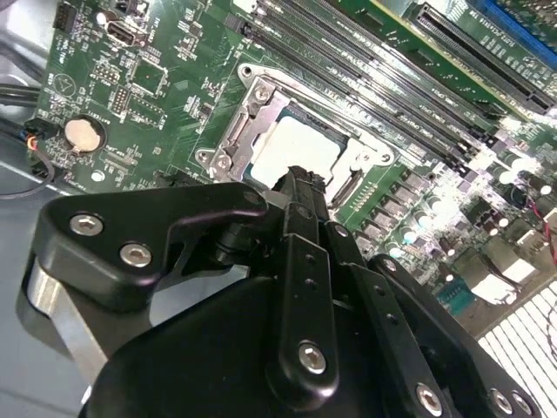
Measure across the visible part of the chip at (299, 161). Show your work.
Actual span ~ 4.6 cm
Opposite edges: (258, 141), (329, 176)
Span in the image = sqrt((329 - 258)**2 + (176 - 141)**2) = 79 px
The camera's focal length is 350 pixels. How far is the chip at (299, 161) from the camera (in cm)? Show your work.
Distance from the camera = focal length * actual span / span in the image = 350 * 4.6 / 79 = 20.4 cm
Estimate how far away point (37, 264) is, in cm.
6.8
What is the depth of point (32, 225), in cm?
18.7
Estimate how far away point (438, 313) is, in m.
0.101
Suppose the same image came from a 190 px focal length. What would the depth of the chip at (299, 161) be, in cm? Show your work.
Distance from the camera = focal length * actual span / span in the image = 190 * 4.6 / 79 = 11.1 cm
